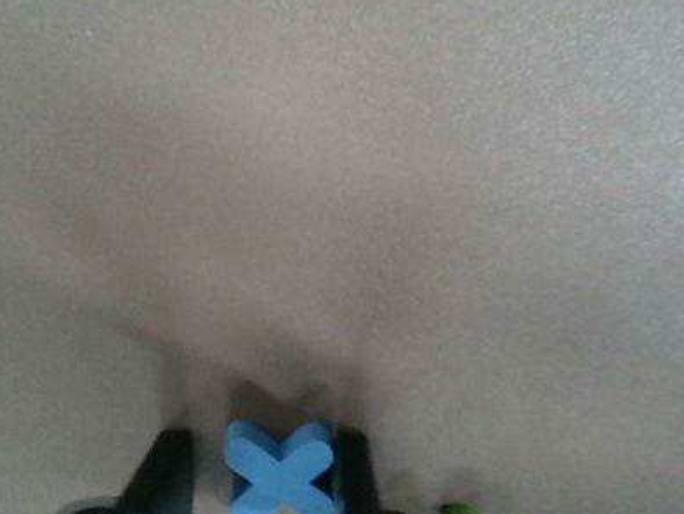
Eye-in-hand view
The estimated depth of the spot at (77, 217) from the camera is 13.6 cm.
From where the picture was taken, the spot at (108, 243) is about 13.8 cm away.
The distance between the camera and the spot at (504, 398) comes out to 15.4 cm.
